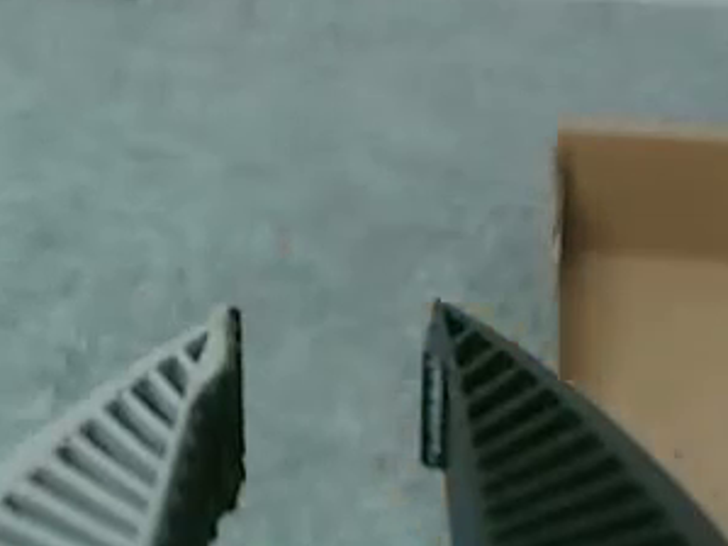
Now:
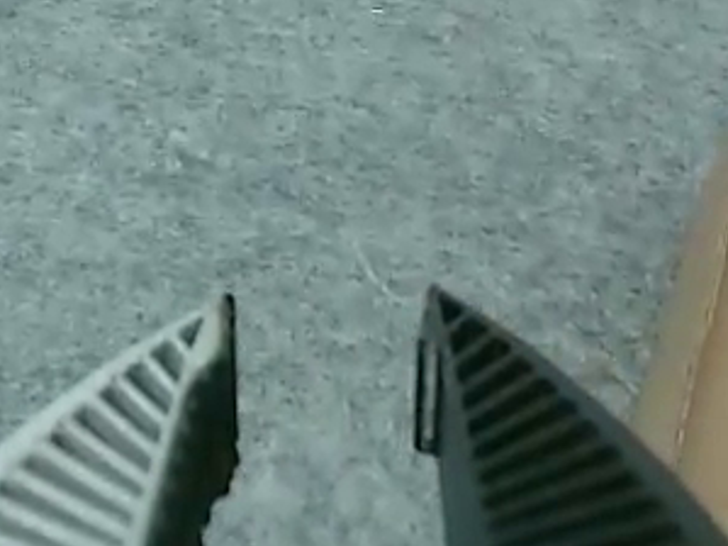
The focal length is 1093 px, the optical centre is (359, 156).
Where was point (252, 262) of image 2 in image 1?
hidden
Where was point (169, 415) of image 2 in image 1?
on the gripper
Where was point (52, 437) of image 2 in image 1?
on the gripper
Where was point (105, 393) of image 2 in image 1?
on the gripper
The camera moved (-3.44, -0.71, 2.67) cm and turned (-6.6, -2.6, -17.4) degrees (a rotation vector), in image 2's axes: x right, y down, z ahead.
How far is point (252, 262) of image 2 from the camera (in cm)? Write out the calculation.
In image 1: hidden, so can't triangulate
Depth ≈ 31.9 cm
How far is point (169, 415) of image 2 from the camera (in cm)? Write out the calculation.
In image 1: it moves with the camera, so can't triangulate
Depth ≈ 10.6 cm
